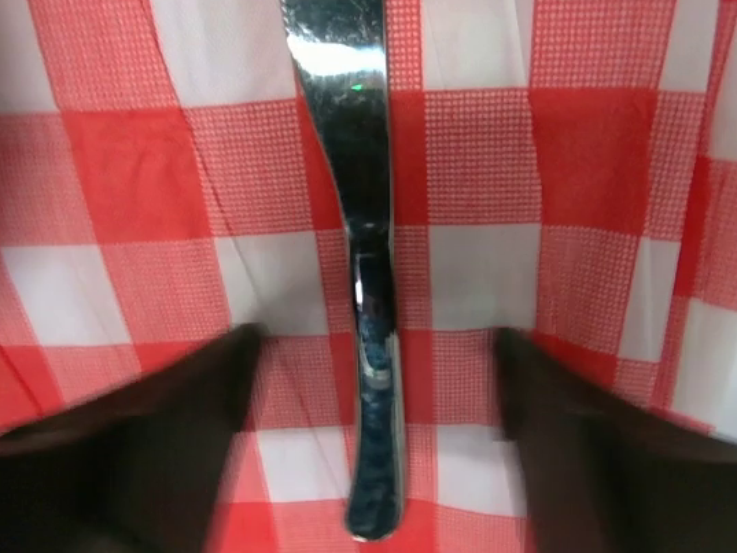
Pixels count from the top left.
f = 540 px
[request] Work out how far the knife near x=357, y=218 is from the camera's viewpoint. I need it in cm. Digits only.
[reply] 13.2
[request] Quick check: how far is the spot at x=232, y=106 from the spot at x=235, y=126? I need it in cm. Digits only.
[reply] 0.5
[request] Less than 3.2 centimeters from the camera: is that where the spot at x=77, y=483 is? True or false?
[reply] False.
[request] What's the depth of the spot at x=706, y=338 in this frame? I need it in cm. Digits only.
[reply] 12.7
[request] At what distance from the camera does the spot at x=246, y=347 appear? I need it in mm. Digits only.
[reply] 150
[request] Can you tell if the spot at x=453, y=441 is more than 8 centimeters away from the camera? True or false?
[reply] True.
